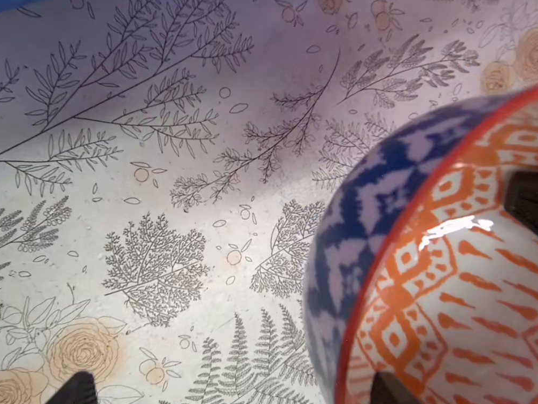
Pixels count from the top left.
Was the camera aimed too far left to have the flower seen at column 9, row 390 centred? no
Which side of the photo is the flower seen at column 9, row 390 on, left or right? left
